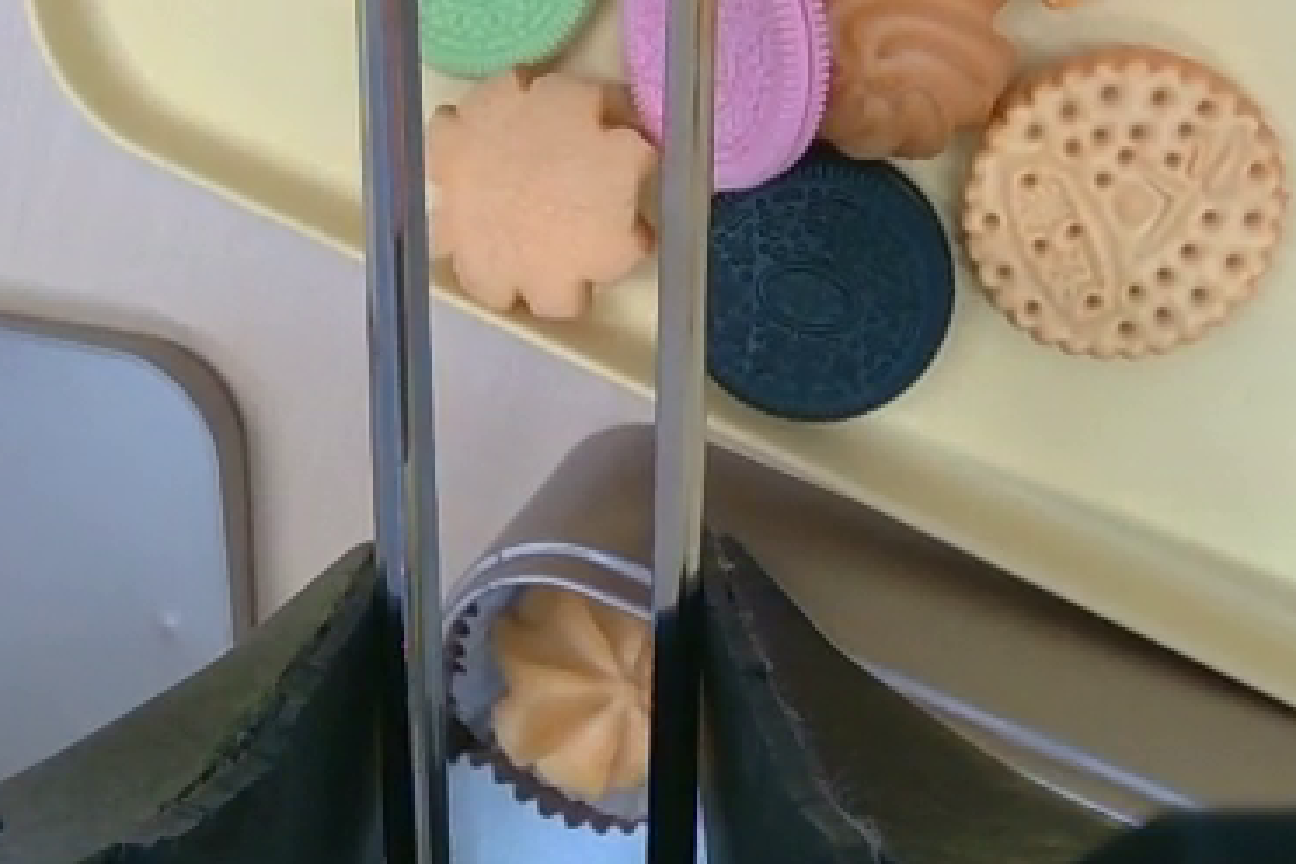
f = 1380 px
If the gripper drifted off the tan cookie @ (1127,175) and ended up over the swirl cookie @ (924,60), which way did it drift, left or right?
left
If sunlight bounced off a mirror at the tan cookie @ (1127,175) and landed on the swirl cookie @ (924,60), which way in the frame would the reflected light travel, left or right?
left
